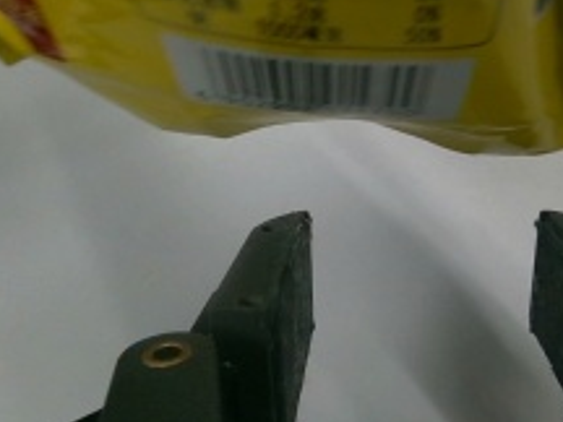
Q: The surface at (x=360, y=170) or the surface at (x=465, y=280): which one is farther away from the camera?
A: surface at (x=360, y=170)
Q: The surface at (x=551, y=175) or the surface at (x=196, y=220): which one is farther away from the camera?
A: surface at (x=196, y=220)
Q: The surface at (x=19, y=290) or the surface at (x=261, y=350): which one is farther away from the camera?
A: surface at (x=19, y=290)
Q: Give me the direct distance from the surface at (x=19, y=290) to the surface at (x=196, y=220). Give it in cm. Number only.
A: 5.8
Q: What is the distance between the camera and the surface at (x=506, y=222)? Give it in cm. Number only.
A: 13.6
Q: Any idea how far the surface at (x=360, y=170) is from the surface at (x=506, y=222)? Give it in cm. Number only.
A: 4.6
